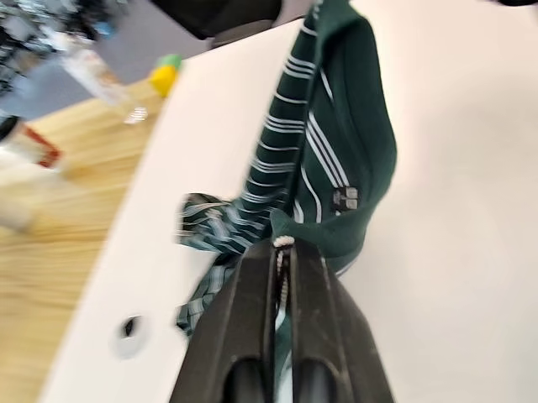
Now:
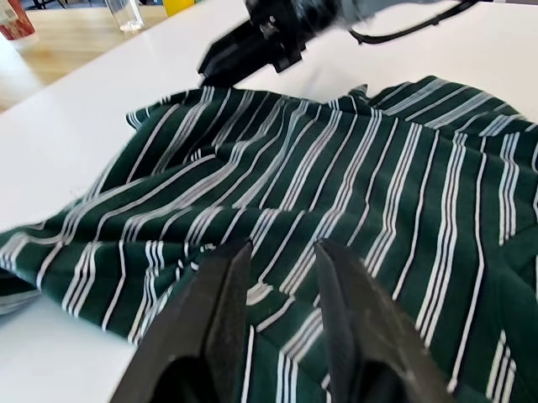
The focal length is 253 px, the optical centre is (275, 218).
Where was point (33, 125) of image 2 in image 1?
[131, 246]
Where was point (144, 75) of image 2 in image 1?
[179, 175]
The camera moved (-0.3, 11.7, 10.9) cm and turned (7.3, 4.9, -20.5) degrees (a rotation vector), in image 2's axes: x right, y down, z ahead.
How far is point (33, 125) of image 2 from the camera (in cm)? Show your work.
Match in image 1: (131, 246)
Lens distortion: small
Corrected for the turn = (131, 246) rotated by (-7.3, -4.9, 20.5) degrees = (93, 221)
Parallax in y = 221 - 125 = 96 px
Pixels from centre = 221 - 218 = 3 px
Depth = (focal length * move down - pixels from centre * move ahead) / parallax = (253 * 11.7 - 3 * 10.9) / 96 = (2960.1 - 32.7) / 96 = 2927.4 / 96 = 30.5 cm
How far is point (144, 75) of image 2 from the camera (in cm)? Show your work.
Match in image 1: (179, 175)
Lens distortion: small
Corrected for the turn = (179, 175) rotated by (-7.3, -4.9, 20.5) degrees = (172, 171)
Parallax in y = 171 - 75 = 96 px
Pixels from centre = 171 - 218 = -47 px
Depth = (focal length * move down - pixels from centre * move ahead) / parallax = (253 * 11.7 - (-47) * 10.9) / 96 = (2960.1 - (-512.3)) / 96 = 3472.4 / 96 = 36.2 cm
